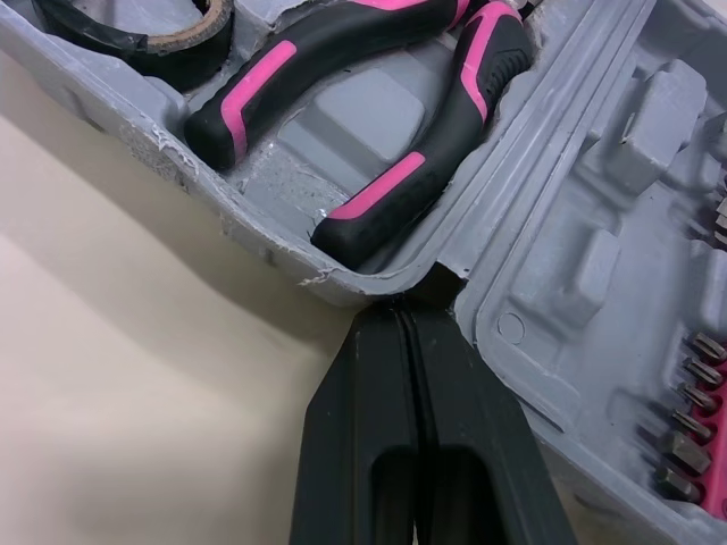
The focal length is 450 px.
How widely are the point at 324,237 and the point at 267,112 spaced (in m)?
0.03

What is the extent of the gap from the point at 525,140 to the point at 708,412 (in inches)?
3.20

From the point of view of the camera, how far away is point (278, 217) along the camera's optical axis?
0.330ft

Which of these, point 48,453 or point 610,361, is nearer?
point 48,453

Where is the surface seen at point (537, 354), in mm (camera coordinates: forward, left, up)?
(103, -41, -19)

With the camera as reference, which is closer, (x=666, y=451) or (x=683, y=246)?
(x=666, y=451)

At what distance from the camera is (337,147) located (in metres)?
0.11

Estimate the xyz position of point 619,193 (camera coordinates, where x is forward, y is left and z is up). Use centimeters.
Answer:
(12.9, -7.6, 2.4)

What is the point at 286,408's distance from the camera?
9.2cm

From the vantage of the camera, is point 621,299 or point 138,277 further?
point 621,299

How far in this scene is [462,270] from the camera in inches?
3.56

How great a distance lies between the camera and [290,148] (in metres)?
0.11

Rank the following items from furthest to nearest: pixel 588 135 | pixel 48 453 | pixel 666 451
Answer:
pixel 588 135 > pixel 666 451 > pixel 48 453

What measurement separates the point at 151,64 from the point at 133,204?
0.100ft

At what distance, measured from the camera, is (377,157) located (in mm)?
113

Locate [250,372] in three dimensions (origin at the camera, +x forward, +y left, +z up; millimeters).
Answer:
(93, 23, -20)

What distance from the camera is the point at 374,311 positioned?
3.36 inches

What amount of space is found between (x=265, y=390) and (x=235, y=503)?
0.02 meters

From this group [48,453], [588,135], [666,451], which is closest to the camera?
[48,453]

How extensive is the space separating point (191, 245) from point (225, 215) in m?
0.02

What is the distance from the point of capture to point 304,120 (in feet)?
0.37

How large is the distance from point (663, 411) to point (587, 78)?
3.83 inches

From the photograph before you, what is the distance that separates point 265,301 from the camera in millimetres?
99
